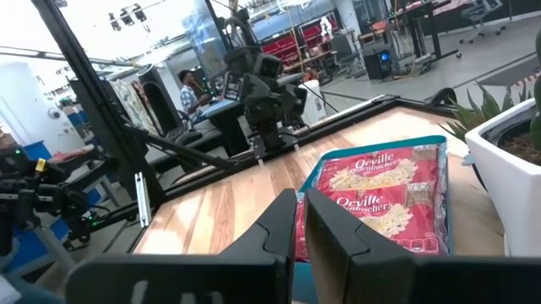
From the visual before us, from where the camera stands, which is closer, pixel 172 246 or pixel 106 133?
pixel 172 246

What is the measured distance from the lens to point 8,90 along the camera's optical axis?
3.114 m

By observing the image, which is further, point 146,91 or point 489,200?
point 146,91

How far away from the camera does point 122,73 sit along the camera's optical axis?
12.956 feet

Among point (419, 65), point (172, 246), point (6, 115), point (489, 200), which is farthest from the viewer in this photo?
point (419, 65)

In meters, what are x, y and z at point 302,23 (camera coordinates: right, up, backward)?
(0.418, 1.959, -4.097)

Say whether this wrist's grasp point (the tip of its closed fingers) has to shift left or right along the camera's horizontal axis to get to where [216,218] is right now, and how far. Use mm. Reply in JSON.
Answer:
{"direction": "left", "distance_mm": 130}

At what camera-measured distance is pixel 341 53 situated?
4233 millimetres

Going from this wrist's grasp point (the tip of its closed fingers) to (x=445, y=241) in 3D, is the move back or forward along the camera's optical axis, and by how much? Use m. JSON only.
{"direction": "forward", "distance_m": 0.131}

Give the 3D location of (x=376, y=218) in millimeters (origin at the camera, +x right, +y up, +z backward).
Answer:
(107, -68, -287)

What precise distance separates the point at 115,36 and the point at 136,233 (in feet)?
13.337

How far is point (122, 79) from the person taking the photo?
3.963 m

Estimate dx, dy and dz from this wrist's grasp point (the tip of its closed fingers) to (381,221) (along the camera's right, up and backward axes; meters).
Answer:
(0.100, -0.051, -0.172)

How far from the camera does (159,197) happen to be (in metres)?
0.772

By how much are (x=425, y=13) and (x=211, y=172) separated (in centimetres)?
446.0

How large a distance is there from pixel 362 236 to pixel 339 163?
1.241 feet

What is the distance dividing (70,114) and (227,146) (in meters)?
3.440

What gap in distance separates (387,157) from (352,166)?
0.051 meters

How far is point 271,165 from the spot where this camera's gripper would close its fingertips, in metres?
0.626

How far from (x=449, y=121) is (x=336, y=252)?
60.9 cm

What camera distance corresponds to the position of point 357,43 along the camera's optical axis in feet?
13.762

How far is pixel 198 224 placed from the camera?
580 mm

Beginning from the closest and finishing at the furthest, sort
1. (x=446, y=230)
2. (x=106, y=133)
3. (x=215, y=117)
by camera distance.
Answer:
(x=446, y=230) → (x=106, y=133) → (x=215, y=117)

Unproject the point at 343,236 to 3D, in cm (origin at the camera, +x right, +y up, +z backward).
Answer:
(1.7, -2.0, -6.6)

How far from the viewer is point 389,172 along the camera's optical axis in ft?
1.168

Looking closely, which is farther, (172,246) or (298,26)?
(298,26)

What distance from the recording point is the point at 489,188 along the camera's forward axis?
210 mm
